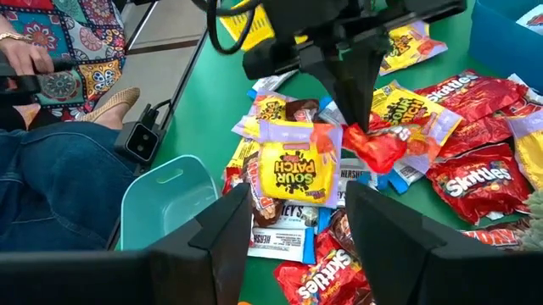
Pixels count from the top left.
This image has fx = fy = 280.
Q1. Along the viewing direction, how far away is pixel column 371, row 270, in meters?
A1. 0.09 m.

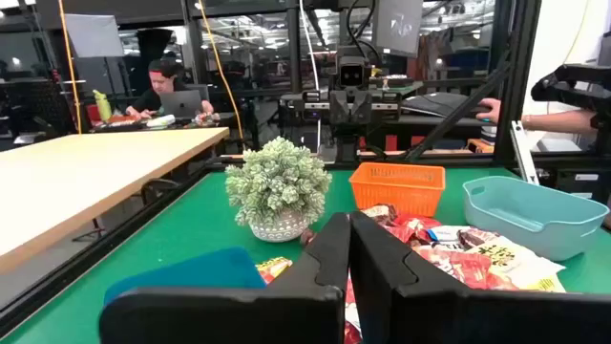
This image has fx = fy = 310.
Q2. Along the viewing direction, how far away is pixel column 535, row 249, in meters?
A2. 0.38 m.

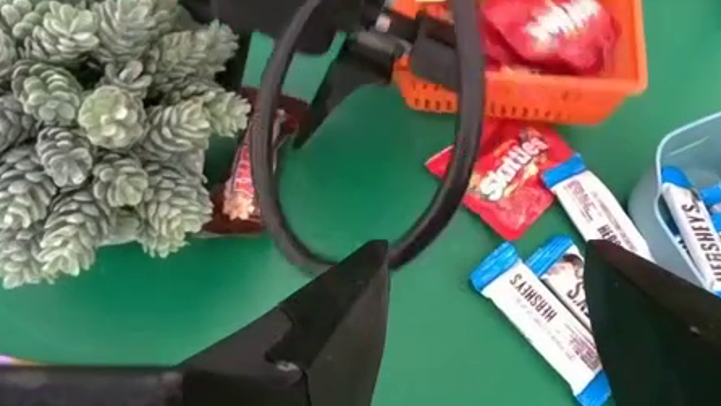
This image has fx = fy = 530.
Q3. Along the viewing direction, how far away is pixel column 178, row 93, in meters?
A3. 0.23 m.

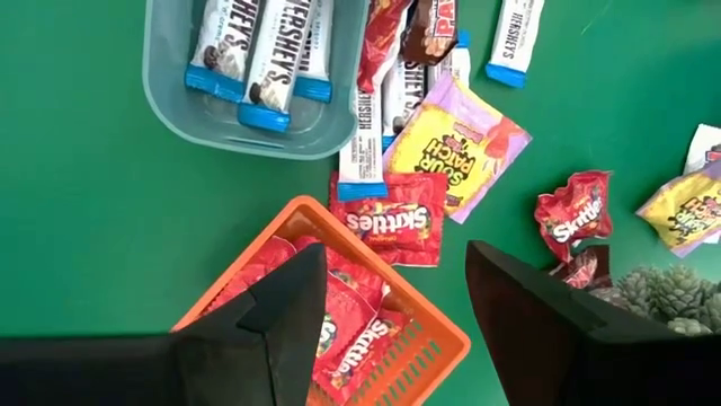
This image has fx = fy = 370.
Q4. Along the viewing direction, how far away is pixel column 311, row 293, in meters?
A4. 0.09 m.

